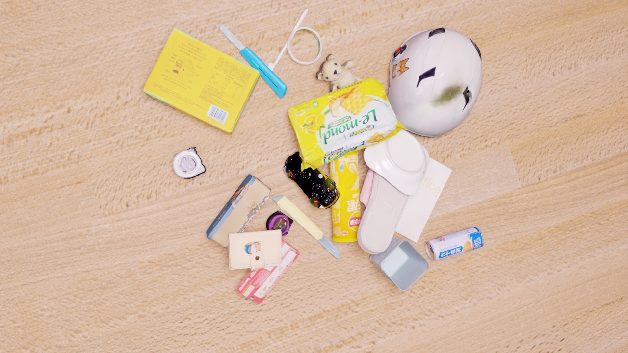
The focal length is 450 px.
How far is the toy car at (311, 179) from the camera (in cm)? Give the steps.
Opposite edges: (290, 155), (333, 204)
True size parallel to the image plane ≈ 15.2 cm
Size in the image = √((333 - 290)² + (204 - 155)²) = 65 px
Depth = focal length · true size / size in the image = 450 · 15.2 / 65 = 105.2 cm
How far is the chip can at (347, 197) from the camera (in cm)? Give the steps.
Opposite edges: (345, 154), (350, 242)
True size parallel to the image plane ≈ 20.7 cm
Size in the image = √((350 - 345)² + (242 - 154)²) = 88 px
Depth = focal length · true size / size in the image = 450 · 20.7 / 88 = 105.9 cm
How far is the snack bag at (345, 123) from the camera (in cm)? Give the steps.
Opposite edges: (297, 141), (389, 102)
True size parallel to the image plane ≈ 22.6 cm
Size in the image = √((389 - 297)² + (141 - 102)²) = 100 px
Depth = focal length · true size / size in the image = 450 · 22.6 / 100 = 101.7 cm
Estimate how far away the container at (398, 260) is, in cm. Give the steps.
Opposite edges: (371, 254), (406, 289)
True size parallel to the image plane ≈ 11.7 cm
Size in the image = √((406 - 371)² + (289 - 254)²) = 49 px
Depth = focal length · true size / size in the image = 450 · 11.7 / 49 = 107.4 cm
